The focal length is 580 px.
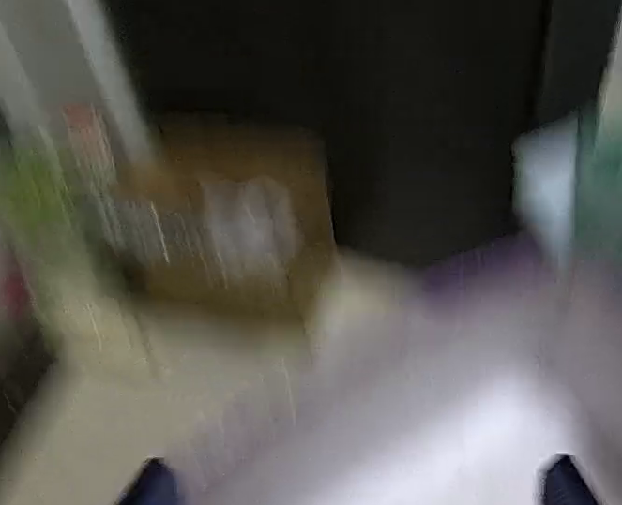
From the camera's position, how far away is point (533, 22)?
0.515 metres

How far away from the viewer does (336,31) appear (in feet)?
2.090

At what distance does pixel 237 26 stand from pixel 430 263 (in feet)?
1.549

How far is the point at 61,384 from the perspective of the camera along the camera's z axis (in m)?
0.958

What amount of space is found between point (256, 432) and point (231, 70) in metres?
0.624

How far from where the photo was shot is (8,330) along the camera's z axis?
1033mm

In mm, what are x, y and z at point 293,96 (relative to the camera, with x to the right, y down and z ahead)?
(-26, -208, 750)

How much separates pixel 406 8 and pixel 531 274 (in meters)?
0.419

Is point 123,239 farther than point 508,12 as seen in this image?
Yes

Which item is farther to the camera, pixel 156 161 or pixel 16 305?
pixel 16 305

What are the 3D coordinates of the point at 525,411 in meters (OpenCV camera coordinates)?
(0.130, 0.095, 0.324)

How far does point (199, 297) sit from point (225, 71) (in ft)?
1.142

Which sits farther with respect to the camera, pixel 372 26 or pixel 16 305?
pixel 16 305

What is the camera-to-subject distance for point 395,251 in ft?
3.050

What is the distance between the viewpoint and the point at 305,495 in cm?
29.6

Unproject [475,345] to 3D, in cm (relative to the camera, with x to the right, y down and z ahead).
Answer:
(8.2, 4.6, 27.9)

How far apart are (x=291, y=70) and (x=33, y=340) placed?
710mm

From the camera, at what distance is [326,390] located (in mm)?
241

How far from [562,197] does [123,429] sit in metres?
0.777

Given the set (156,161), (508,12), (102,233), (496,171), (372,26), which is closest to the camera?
(508,12)

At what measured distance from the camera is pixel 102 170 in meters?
0.854

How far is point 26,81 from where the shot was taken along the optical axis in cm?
88.3

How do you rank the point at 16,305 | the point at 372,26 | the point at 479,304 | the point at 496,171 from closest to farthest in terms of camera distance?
the point at 479,304
the point at 372,26
the point at 496,171
the point at 16,305
